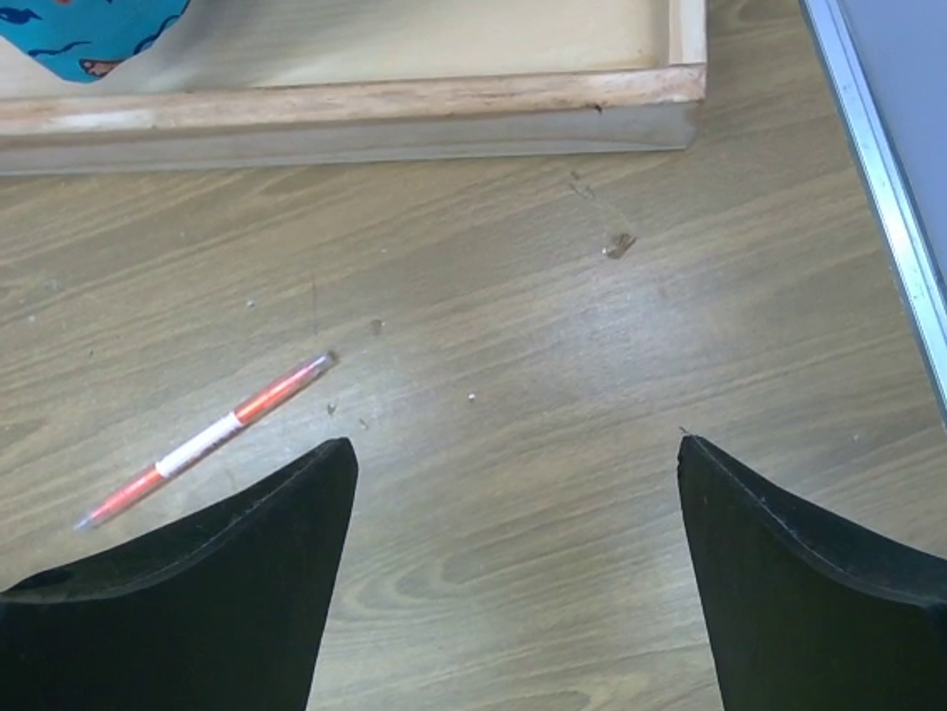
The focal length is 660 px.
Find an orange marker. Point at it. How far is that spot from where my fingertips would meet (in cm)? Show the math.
Where the fingertips would meet: at (513, 453), depth ≈ 14.9 cm
Orange marker: at (261, 404), depth ≈ 32.4 cm
Forward = object depth - fingertip depth = 32.4 - 14.9 = 17.5 cm
Right of the fingertips ≈ -13.2 cm
Down from the fingertips ≈ -0.1 cm
Distance = sqrt(forward^2 + right^2 + down^2) = sqrt(17.5^2 + (-13.2)^2 + (-0.1)^2) = 21.9 cm
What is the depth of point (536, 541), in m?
0.32
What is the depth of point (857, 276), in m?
0.31
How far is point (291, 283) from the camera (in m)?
0.33
